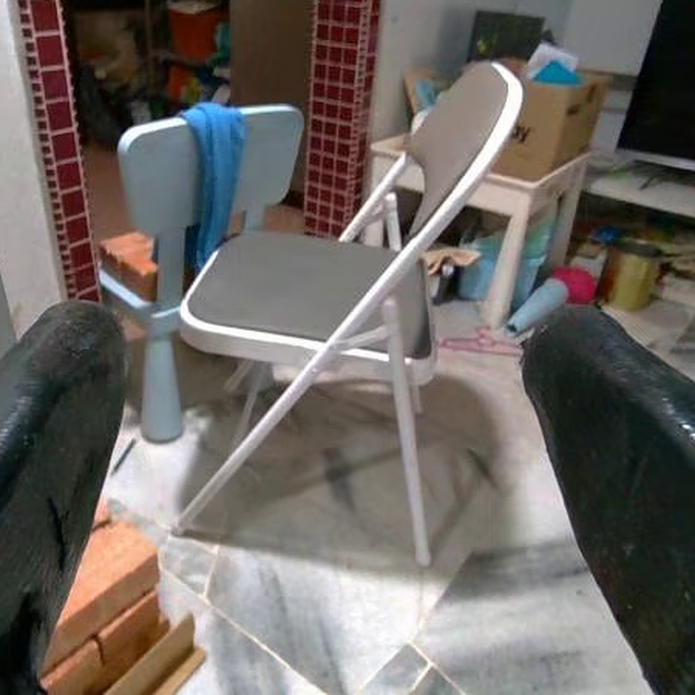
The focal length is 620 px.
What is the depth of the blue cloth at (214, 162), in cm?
105.9
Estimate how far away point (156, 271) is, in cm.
116.3
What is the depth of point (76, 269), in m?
1.158
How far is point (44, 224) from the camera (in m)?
1.103
